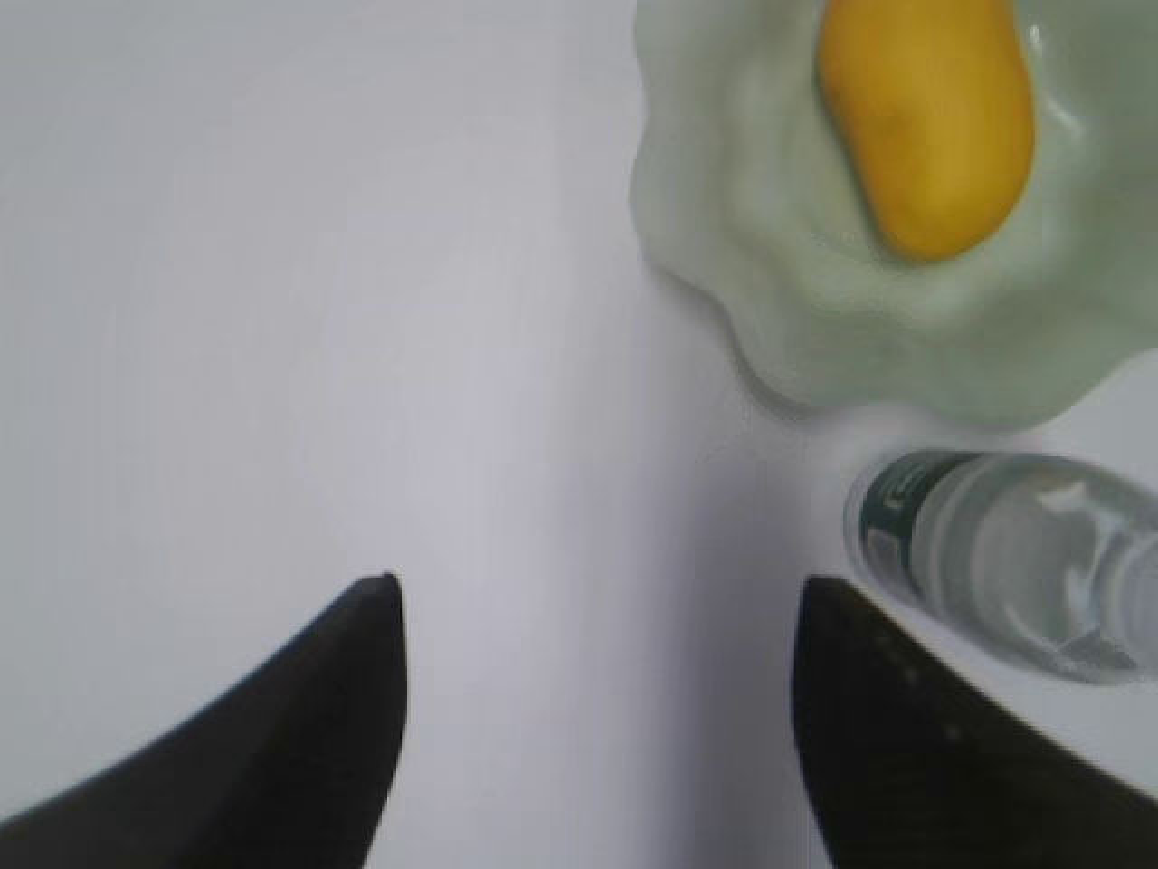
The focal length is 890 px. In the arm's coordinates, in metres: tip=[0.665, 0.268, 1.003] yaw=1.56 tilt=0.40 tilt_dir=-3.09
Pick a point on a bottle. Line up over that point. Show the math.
Bottle: pixel (1026, 551)
Spot straight below the gripper: (602, 515)
Gap right in the picture: about 0.099 m
Gap up in the picture: about 0.005 m (as if seen from straight overhead; perspective puts the point's pixel below the landing spot)
Picture right, in the arm's axes = (cos(yaw), sin(yaw)) = (cos(1.56), sin(1.56)) = (0.011, 1.000)
Picture up, in the arm's axes = (-sin(yaw), cos(yaw)) = (-1.000, 0.011)
Move = gap right * picture right + gap up * picture up = 0.099 * (0.011, 1.000) + 0.005 * (-1.000, 0.011) = (-0.004, 0.099) m
Goal = tip + move = (0.665, 0.268) + (-0.004, 0.099) = (0.661, 0.367) m
Distance to move = sqrt((-0.004)^2 + 0.099^2) = 0.099 m
Lined up already (within 0.02 m)? 0.099 >= 0.02, so no
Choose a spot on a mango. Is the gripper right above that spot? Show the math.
Mango: pixel (927, 89)
Spot straight below the gripper: (602, 515)
Gap right in the picture: about 0.103 m
Gap up in the picture: about 0.142 m
Picture right, in the arm's axes = (cos(yaw), sin(yaw)) = (cos(1.56), sin(1.56)) = (0.011, 1.000)
Picture up, in the arm's axes = (-sin(yaw), cos(yaw)) = (-1.000, 0.011)
Move = gap right * picture right + gap up * picture up = 0.103 * (0.011, 1.000) + 0.142 * (-1.000, 0.011) = (-0.141, 0.105) m
Goal = tip + move = (0.665, 0.268) + (-0.141, 0.105) = (0.524, 0.373) m
Distance to move = sqrt((-0.141)^2 + 0.105^2) = 0.176 m
Lined up (within 0.02 m)? 0.176 >= 0.02, so no
